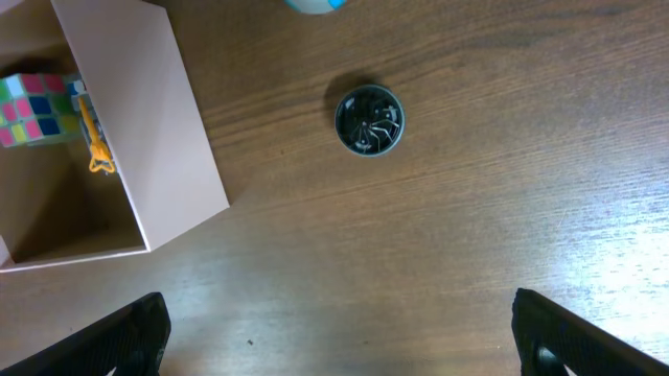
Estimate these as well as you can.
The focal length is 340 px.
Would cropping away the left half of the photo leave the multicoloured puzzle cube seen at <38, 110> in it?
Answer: no
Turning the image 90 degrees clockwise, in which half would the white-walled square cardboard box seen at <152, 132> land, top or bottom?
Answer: top
